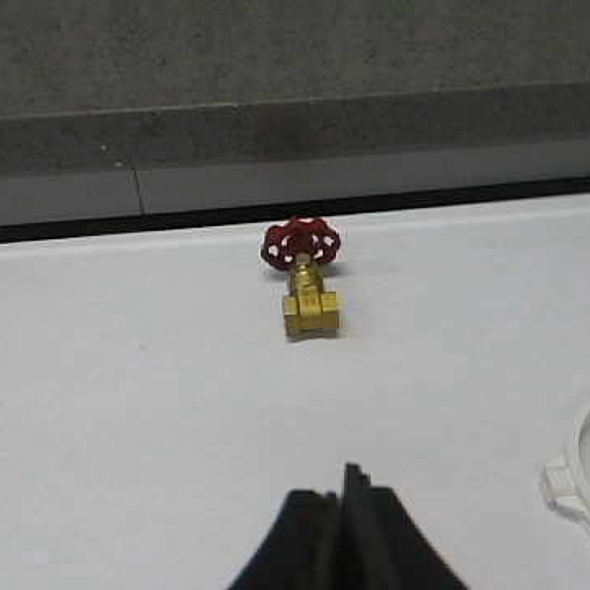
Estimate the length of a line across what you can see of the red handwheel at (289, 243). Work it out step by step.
Real size ≈ 5.0 cm
Opposite edges: (263, 247), (338, 236)
Size in the image = √((338 − 263)² + (247 − 236)²) = 76 px
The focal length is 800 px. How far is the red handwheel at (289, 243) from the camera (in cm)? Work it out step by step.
Distance = focal length × real size ÷ size in the image = 800 × 5.0 ÷ 76 = 52.6 cm
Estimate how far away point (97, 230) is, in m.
0.578
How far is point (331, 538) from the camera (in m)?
0.107
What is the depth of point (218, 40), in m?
0.566
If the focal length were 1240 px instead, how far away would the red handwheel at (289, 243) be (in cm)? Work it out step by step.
Distance = focal length × real size ÷ size in the image = 1240 × 5.0 ÷ 76 = 81.6 cm
